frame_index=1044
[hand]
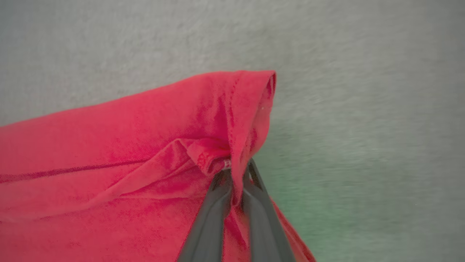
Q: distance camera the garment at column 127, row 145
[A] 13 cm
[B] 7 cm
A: A
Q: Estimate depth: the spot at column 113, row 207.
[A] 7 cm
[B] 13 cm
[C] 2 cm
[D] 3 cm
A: B
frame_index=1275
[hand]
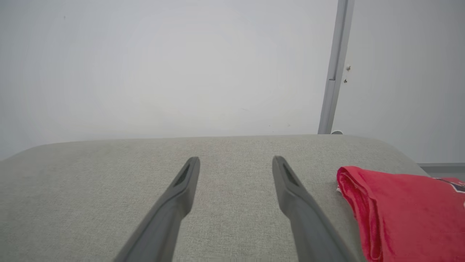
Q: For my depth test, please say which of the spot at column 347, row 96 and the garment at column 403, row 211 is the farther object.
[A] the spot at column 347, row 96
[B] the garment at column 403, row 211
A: A
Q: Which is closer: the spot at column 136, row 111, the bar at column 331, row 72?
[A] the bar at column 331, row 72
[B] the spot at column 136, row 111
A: A
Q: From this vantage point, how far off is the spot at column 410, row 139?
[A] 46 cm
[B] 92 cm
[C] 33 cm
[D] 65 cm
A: D
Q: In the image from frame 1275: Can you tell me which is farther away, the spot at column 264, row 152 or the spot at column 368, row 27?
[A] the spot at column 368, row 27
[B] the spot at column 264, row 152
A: A
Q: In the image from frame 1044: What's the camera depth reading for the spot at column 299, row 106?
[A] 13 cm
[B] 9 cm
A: A
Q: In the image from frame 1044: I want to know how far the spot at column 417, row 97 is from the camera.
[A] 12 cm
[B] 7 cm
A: A
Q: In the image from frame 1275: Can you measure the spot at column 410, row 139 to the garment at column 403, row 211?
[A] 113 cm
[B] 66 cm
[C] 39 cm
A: B
